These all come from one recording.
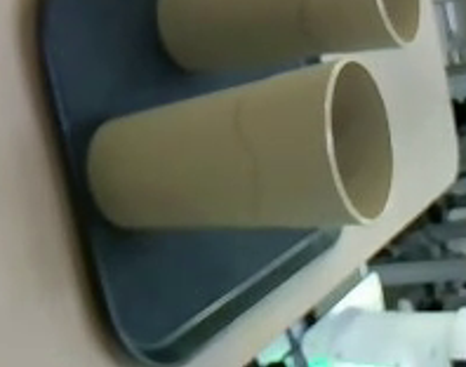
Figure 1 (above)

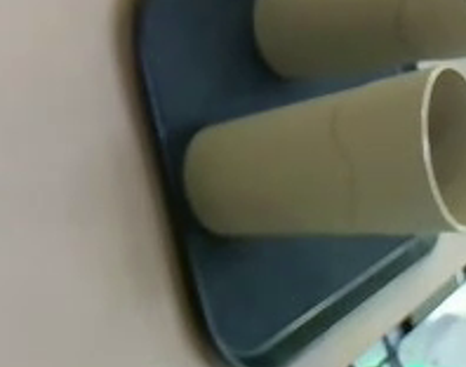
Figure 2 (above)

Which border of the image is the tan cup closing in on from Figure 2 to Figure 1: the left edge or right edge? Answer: left edge
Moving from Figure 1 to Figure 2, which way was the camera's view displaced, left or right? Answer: left
